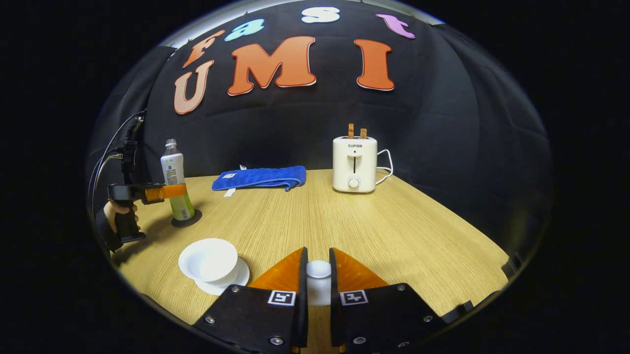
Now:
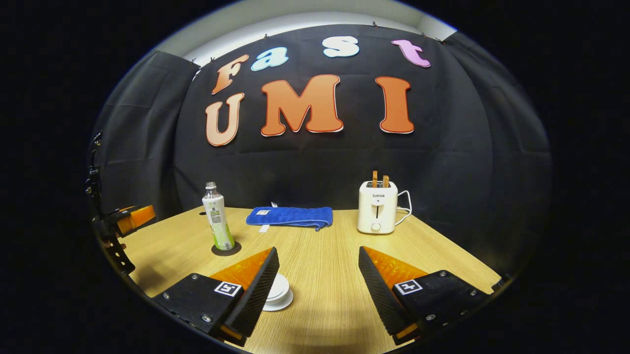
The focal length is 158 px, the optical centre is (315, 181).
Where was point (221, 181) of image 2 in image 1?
[187, 147]
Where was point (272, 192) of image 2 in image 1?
[242, 156]
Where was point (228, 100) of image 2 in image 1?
[197, 69]
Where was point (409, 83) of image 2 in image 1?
[390, 47]
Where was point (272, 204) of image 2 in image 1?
[241, 167]
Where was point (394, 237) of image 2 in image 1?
[376, 197]
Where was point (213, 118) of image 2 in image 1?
[182, 88]
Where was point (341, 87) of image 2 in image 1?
[316, 46]
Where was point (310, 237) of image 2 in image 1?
[279, 199]
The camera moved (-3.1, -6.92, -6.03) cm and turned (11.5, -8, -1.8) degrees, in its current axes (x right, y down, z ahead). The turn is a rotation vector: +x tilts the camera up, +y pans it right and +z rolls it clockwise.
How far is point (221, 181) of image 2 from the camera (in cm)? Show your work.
Match in image 1: (187, 147)
Lens distortion: too large to triangulate
Depth by eye ≈ 76.4 cm
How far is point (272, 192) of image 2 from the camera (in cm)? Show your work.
Match in image 1: (242, 156)
Lens distortion: too large to triangulate
Depth by eye ≈ 75.6 cm
